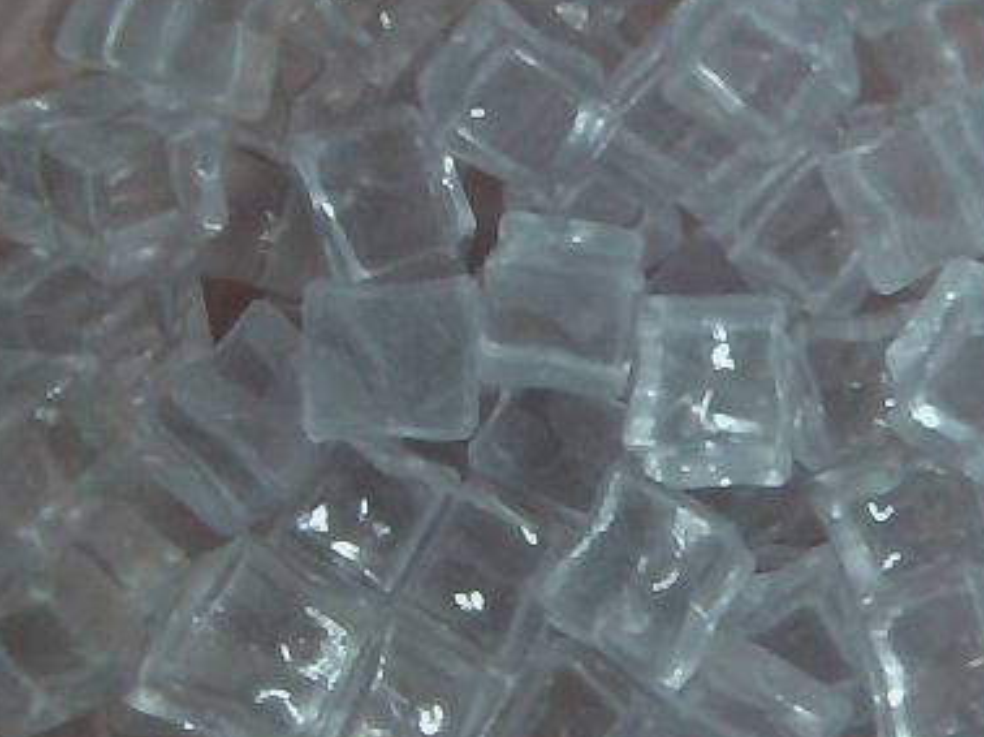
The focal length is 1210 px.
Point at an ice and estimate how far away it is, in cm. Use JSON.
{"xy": [600, 334], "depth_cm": 18.2}
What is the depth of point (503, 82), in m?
0.181
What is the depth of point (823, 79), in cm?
18.3
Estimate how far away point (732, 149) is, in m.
0.184
